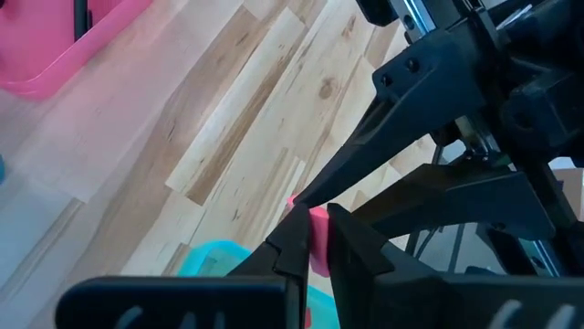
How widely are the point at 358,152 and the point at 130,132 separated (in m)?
0.241

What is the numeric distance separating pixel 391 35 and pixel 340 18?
0.375ft

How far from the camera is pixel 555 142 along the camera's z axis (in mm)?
112

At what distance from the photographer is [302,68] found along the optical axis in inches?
15.70

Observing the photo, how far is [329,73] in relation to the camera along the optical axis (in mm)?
425

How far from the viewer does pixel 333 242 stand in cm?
8.7

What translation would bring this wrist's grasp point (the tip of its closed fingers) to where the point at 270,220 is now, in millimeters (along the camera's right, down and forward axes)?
(-38, 44, 241)

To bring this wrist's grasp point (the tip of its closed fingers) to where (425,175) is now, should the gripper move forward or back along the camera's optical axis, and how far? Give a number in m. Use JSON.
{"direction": "forward", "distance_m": 0.037}

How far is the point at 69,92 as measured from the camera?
0.846ft

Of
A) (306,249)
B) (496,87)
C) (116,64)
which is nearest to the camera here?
(306,249)

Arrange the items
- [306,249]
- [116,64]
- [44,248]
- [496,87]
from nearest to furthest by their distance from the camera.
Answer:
[306,249] → [496,87] → [44,248] → [116,64]

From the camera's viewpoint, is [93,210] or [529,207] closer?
[529,207]

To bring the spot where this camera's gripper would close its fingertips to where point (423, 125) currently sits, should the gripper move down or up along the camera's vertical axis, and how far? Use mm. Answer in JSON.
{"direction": "up", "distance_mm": 36}

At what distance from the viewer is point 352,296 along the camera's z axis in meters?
0.072

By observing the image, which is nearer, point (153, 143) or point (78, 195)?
point (78, 195)

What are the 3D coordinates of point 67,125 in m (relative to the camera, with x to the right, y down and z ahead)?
(-0.197, -0.036, 0.254)

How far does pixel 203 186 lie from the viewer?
12.33 inches

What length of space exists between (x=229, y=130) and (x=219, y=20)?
12.9 cm

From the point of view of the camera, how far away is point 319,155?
40.0 cm

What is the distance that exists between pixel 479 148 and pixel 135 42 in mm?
311

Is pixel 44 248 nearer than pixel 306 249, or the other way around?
pixel 306 249

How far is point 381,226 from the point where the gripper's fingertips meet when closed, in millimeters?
42

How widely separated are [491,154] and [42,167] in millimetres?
317

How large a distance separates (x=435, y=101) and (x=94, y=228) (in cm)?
28.2

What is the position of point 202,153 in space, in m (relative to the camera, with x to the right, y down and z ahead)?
(-0.098, -0.014, 0.315)

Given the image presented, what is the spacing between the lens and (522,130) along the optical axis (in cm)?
11.5

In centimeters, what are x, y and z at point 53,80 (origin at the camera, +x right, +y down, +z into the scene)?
(-20.5, -7.3, 24.9)
